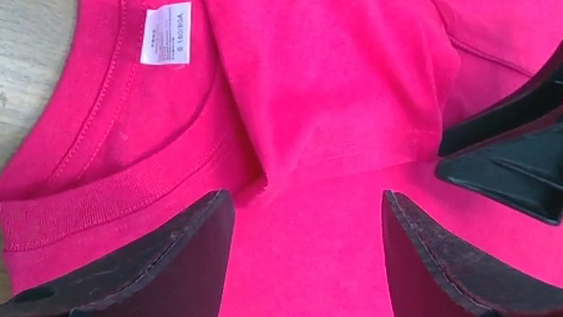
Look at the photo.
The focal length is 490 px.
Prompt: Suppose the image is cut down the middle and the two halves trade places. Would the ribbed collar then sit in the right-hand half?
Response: yes

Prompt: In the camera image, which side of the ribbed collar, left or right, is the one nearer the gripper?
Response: right

